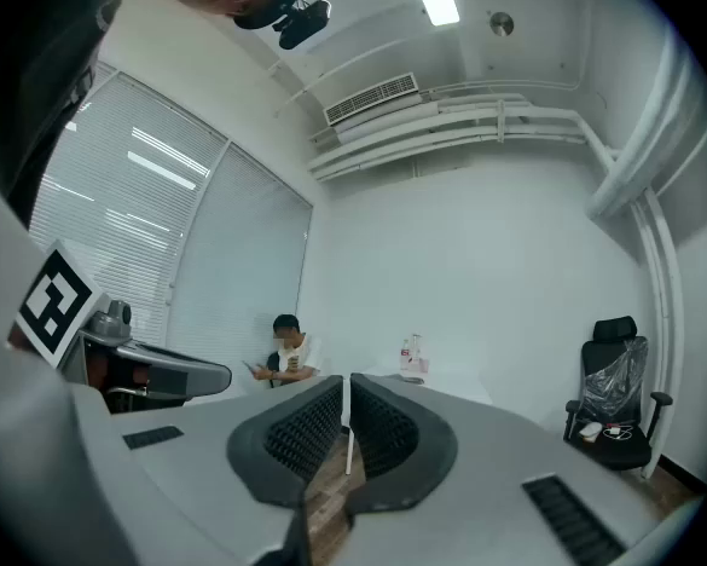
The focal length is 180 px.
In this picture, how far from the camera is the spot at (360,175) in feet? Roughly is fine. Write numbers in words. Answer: Seven feet.
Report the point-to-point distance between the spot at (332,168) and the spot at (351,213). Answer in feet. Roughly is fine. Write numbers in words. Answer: Two feet.
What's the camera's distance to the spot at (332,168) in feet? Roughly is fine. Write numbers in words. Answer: Six feet.
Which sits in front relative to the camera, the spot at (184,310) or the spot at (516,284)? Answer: The spot at (184,310).
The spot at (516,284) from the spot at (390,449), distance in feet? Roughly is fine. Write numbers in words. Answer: Five feet.
